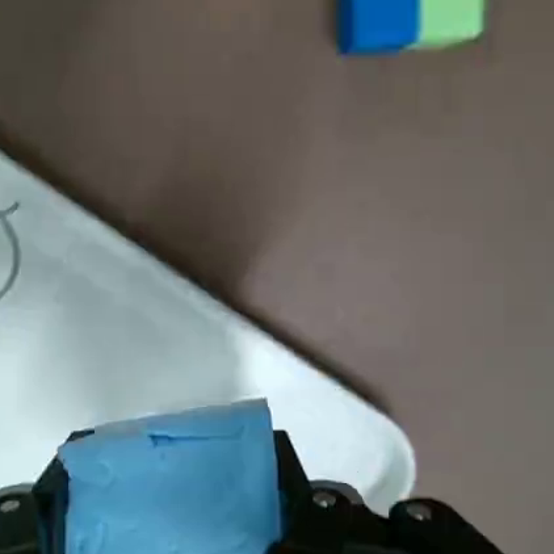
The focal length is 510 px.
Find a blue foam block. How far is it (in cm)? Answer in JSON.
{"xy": [173, 513], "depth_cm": 12.1}
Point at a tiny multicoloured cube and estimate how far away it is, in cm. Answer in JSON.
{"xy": [391, 8], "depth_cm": 15.0}
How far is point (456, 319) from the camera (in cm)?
19.8
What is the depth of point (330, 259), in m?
0.190
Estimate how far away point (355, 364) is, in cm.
20.1
